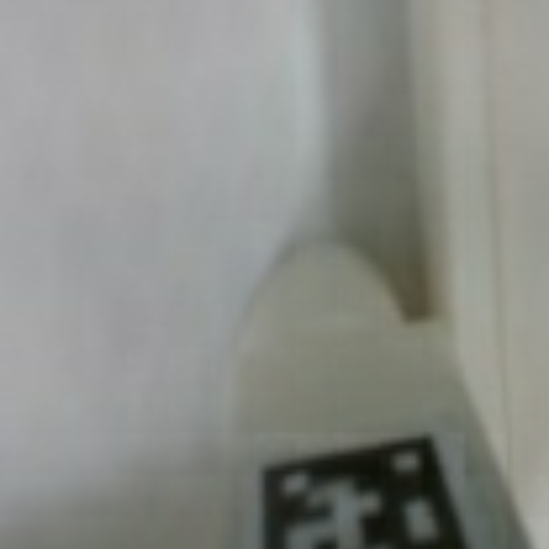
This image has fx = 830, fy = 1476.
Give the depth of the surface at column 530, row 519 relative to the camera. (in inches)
4.9 inches
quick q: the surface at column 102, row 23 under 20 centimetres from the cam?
yes
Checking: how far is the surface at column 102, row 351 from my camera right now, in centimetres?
14.4 centimetres
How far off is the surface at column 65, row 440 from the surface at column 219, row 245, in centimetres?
3.2 centimetres
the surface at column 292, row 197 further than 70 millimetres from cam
yes
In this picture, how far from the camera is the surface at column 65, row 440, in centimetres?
14.6 centimetres
